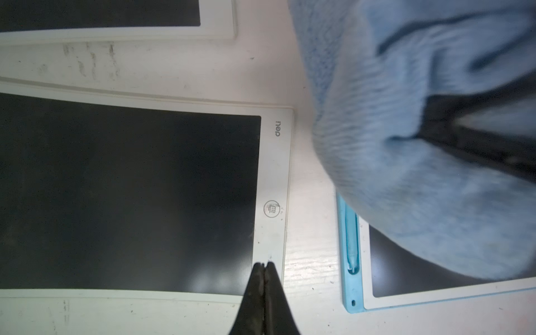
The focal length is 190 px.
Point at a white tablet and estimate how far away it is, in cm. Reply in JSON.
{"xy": [144, 186], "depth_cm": 14.9}
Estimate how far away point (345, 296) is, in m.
0.162
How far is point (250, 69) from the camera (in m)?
0.150
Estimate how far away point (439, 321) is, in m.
0.169
